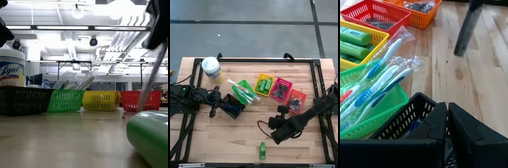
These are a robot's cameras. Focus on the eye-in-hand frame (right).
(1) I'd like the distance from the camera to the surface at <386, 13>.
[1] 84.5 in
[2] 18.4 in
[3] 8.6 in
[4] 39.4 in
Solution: 2
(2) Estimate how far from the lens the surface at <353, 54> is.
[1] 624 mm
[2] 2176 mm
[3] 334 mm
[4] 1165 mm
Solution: 3
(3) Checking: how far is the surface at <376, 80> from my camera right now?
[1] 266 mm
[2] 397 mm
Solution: 1
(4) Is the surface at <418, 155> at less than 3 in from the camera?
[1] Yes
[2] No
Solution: 1
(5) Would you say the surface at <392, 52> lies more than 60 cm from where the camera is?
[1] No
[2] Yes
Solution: 1
